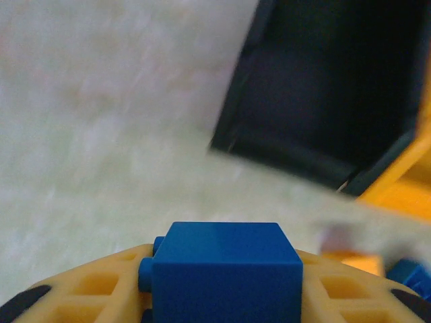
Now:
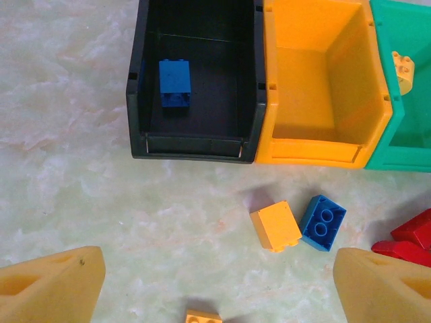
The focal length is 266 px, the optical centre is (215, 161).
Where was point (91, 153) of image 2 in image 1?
[152, 123]
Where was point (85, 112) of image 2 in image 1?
[158, 70]
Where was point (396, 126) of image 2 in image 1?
out of view
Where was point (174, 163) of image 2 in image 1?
[246, 164]
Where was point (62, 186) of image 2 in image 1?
[110, 153]
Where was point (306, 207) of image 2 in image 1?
[388, 266]
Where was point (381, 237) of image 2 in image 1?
out of view
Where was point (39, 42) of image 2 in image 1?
out of view
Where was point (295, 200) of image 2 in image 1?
[379, 253]
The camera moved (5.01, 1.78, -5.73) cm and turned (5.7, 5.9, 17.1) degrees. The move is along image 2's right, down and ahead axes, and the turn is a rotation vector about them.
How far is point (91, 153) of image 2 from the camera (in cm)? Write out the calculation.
In image 1: (152, 123)
Lens distortion: small
Corrected for the turn = (152, 123) rotated by (-5.7, -5.9, -17.1) degrees = (118, 173)
Shift in x = 118 − 91 = 27 px
Pixels from centre = 118 − 215 = -97 px
Depth = (focal length × move right − pixels from centre × move ahead) / shift = (266 × 5.01 − (-97) × (-5.73)) / 27 = (1332.66 − 555.81) / 27 = 776.85 / 27 = 28.8 cm
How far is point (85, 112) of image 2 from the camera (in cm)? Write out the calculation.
In image 1: (158, 70)
Lens distortion: small
Corrected for the turn = (158, 70) rotated by (-5.7, -5.9, -17.1) degrees = (110, 121)
Shift in x = 110 − 85 = 25 px
Pixels from centre = 110 − 215 = -105 px
Depth = (focal length × move right − pixels from centre × move ahead) / shift = (266 × 5.01 − (-105) × (-5.73)) / 25 = (1332.66 − 601.65) / 25 = 731.01 / 25 = 29.2 cm
